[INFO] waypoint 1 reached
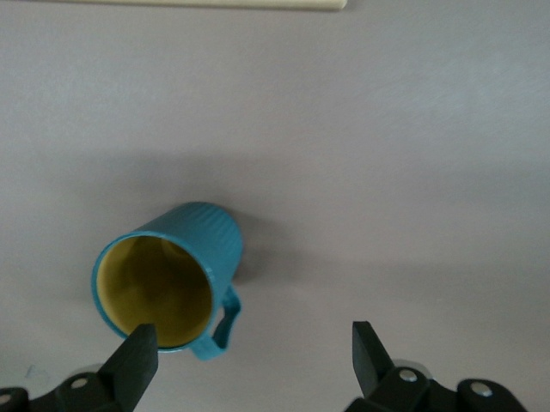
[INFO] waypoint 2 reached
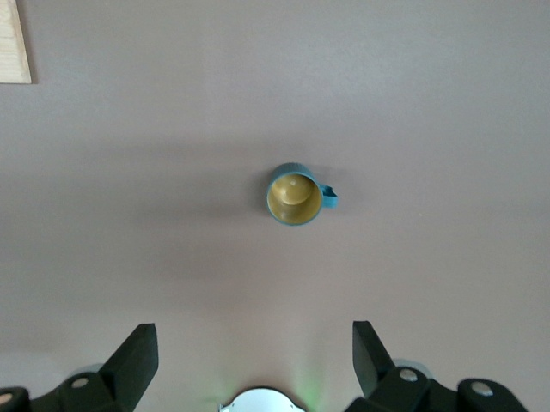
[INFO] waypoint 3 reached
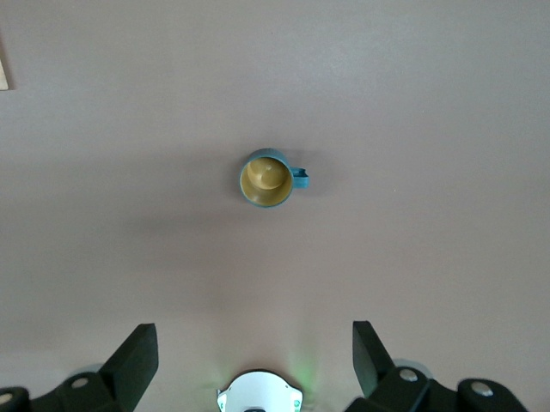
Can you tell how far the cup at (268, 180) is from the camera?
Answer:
roughly 587 millimetres
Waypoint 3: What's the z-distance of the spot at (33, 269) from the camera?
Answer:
roughly 653 millimetres
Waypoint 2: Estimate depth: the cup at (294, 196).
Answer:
roughly 569 millimetres
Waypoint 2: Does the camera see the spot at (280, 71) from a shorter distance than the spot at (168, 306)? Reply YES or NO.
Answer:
YES
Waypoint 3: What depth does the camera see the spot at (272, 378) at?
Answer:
roughly 714 millimetres
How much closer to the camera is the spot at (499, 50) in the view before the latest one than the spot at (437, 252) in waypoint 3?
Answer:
131 millimetres
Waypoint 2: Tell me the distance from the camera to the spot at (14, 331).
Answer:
roughly 674 millimetres
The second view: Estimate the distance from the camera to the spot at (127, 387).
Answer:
roughly 120 millimetres
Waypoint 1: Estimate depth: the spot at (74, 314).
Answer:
roughly 322 millimetres
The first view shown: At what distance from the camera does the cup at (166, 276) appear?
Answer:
roughly 274 millimetres
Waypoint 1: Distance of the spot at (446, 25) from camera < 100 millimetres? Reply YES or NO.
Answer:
NO
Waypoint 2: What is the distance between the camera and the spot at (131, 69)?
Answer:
roughly 522 millimetres
